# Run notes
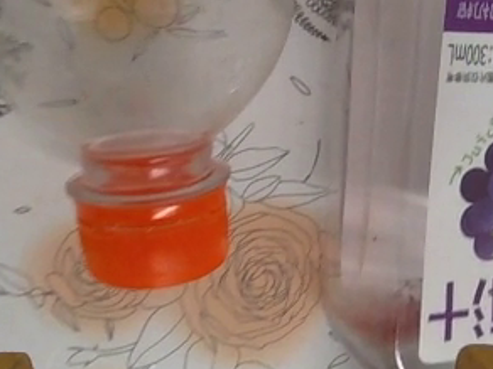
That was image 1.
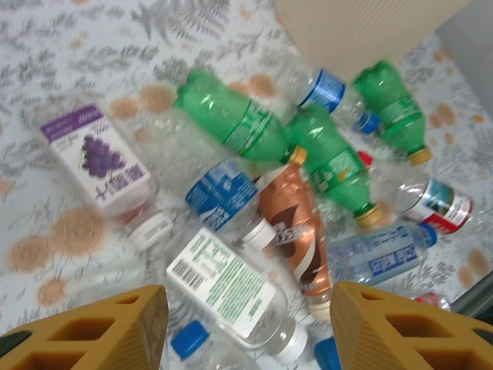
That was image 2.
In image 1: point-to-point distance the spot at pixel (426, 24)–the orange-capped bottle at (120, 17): 6.7 centimetres.
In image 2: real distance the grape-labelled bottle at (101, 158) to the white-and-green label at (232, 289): 16.7 centimetres.
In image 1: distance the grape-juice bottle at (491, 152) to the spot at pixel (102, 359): 10.8 centimetres.
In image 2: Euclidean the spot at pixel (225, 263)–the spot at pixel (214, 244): 2.1 centimetres.
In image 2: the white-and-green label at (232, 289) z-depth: 27.3 centimetres.
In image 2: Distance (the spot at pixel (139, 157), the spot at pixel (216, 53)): 21.1 centimetres.
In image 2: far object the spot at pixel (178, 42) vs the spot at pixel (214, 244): The spot at pixel (178, 42).
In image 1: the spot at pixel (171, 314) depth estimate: 17.7 centimetres.
